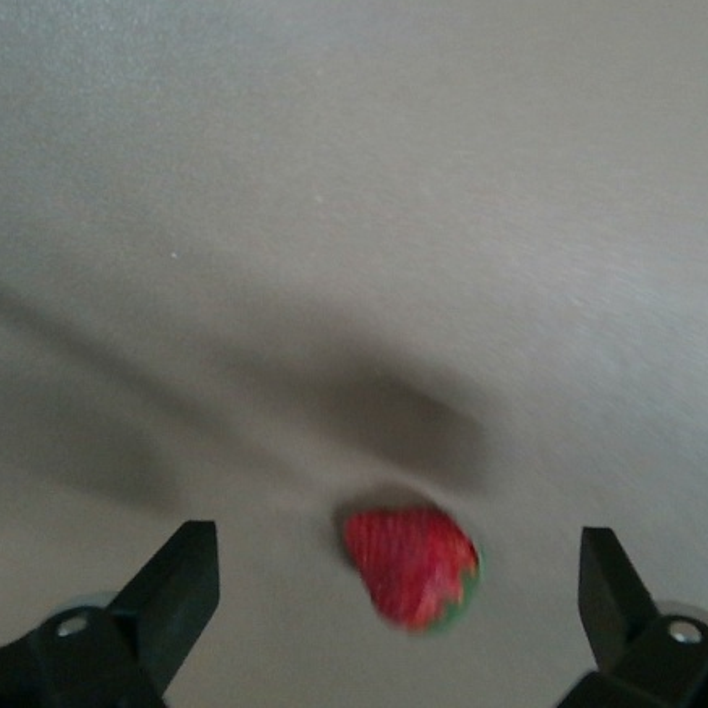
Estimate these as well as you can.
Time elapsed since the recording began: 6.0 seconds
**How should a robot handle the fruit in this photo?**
Grip it gently so that its soft flesh isn't crushed or bruised.

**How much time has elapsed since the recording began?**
The elapsed time is 6.0 seconds.

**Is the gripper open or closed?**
It is open.

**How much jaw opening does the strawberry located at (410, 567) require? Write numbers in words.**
three centimetres

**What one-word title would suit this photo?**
Strawberry

